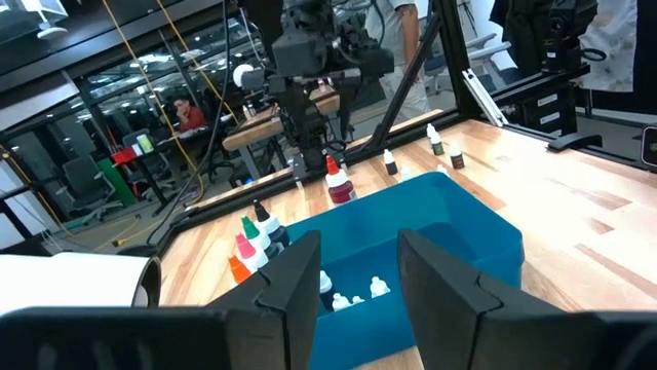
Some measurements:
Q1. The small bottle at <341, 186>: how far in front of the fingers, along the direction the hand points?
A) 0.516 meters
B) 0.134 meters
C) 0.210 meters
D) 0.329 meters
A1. D) 0.329 meters

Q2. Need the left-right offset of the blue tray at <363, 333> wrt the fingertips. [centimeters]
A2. right by 1.6 centimeters

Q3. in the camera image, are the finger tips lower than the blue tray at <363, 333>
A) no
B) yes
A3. A) no

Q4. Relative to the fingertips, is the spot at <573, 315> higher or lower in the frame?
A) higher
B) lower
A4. B) lower

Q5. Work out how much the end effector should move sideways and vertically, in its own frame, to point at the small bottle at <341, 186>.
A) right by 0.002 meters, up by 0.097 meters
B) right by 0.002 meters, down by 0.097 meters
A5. B) right by 0.002 meters, down by 0.097 meters

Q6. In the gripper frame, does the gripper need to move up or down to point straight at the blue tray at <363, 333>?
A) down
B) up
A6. A) down

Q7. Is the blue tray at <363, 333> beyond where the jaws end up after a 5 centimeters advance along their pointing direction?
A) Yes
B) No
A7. A) Yes

